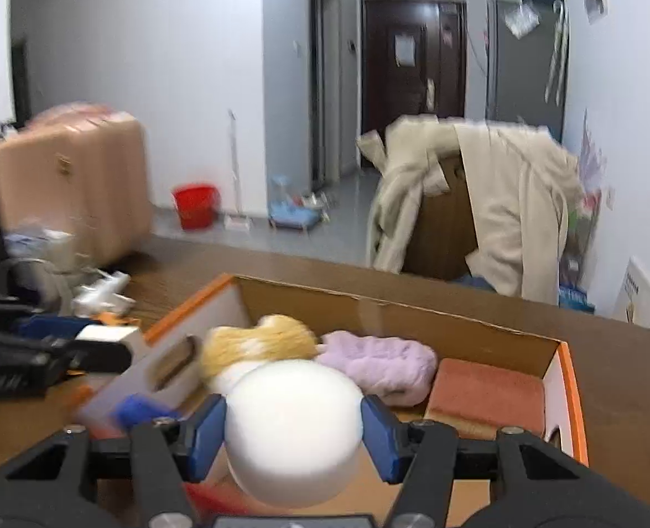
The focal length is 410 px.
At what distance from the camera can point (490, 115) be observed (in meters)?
2.61

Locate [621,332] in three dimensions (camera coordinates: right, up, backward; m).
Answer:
(0.412, -0.081, -0.454)

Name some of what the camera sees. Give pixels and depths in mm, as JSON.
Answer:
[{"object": "white foam cylinder", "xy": [293, 436], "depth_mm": 124}, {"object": "sponge", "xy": [487, 397], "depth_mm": 305}, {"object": "cloth", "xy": [379, 359], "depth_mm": 339}, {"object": "plush", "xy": [260, 342], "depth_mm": 332}]

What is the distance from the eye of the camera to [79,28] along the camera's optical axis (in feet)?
9.04

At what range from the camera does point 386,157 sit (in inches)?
42.81

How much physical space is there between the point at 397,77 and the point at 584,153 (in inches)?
115.42

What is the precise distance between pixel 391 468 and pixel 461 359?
0.28m

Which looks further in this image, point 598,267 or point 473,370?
point 598,267

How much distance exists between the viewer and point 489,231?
968 mm

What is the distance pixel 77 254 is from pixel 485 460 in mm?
574

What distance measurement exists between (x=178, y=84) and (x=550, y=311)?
2.98m

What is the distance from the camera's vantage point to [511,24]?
2.25 meters

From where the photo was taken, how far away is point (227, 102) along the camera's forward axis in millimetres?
2696

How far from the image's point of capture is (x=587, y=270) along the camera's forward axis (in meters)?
1.64

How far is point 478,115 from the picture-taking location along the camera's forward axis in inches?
162.47

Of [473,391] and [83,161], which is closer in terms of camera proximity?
[473,391]

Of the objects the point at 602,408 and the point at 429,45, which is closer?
the point at 602,408

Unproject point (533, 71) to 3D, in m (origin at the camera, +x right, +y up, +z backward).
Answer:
(1.428, 1.343, -2.333)
